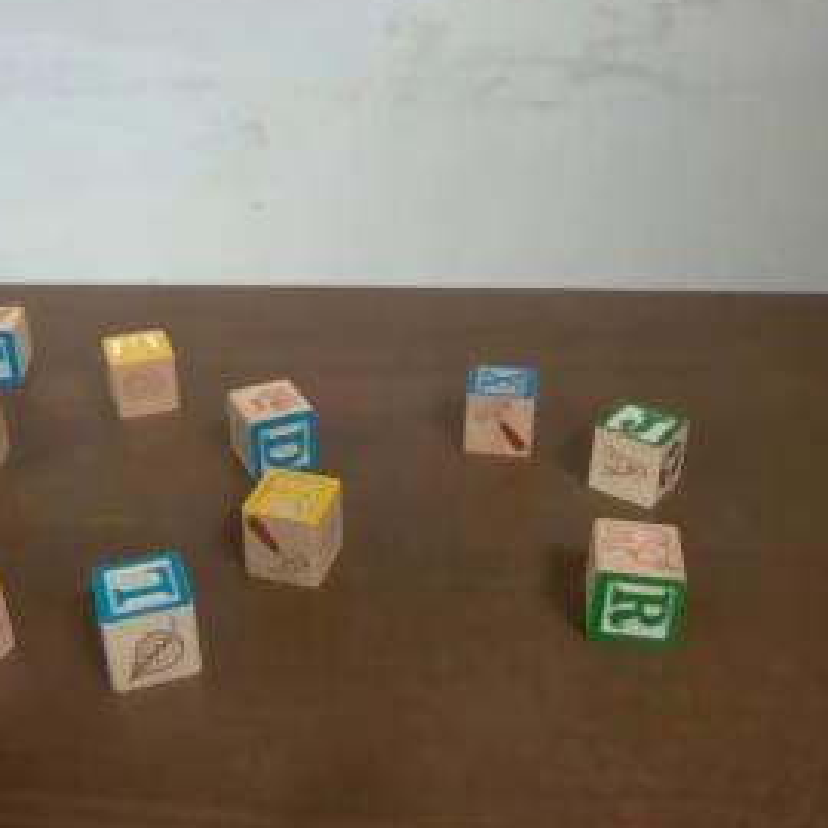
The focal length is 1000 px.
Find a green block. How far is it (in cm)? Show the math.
Pixel: (636, 605)
Endpoints: (591, 604), (683, 613)
Apparent size = sqrt((683 - 591)^2 + (613 - 604)^2) = 92 px
Actual size ≈ 3.1 cm
Depth = focal length * actual size / apparent size = 1000 * 3.1 / 92 = 33.7 cm
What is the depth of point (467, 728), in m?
0.316
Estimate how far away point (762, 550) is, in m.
0.394
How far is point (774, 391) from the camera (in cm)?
51.0
